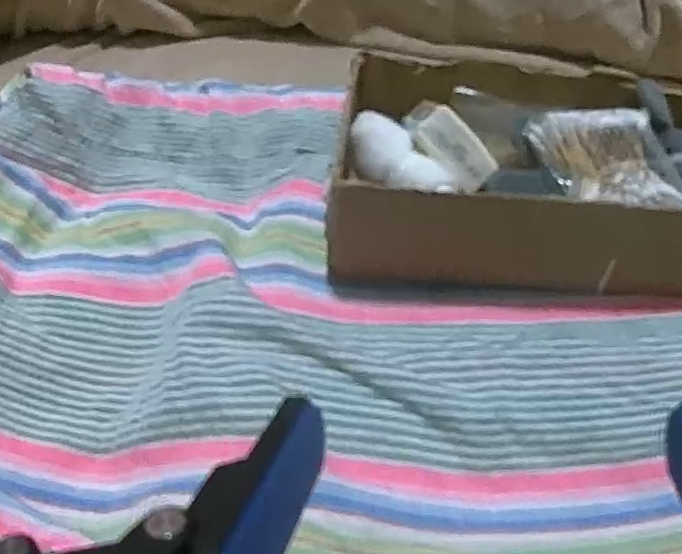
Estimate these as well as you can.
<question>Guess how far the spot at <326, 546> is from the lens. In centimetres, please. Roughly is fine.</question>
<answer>19 cm</answer>
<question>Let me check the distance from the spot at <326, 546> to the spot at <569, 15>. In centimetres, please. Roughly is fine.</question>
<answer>49 cm</answer>
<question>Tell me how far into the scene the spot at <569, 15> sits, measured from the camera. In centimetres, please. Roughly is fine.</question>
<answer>47 cm</answer>
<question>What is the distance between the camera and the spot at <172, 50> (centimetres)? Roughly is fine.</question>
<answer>52 cm</answer>
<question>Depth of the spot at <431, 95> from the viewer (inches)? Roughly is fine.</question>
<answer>13 in</answer>
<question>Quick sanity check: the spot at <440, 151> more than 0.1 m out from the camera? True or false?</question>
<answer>true</answer>
